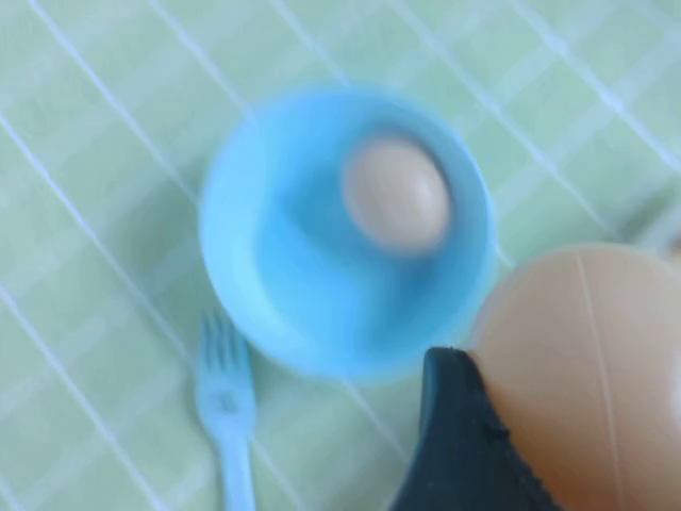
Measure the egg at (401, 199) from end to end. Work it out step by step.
Real size ≈ 5.4 cm
Edges: (356, 153), (441, 239)
Size in pixels = √((441 - 356)² + (239 - 153)²) = 121 px
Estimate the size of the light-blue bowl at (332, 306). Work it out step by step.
Real size ≈ 12.2 cm
Edges: (200, 233), (493, 233)
Size in pixels = 493 - 200 = 293 px
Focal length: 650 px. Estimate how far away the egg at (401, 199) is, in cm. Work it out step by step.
Depth = focal length · real size / size in pixels = 650 · 5.4 / 121 = 29.0 cm
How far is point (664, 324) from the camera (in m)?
0.098
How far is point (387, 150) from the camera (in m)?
0.285
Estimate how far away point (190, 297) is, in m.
0.311
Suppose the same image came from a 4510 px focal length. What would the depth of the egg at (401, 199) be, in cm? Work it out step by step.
Depth = focal length · real size / size in pixels = 4510 · 5.4 / 121 = 201.3 cm
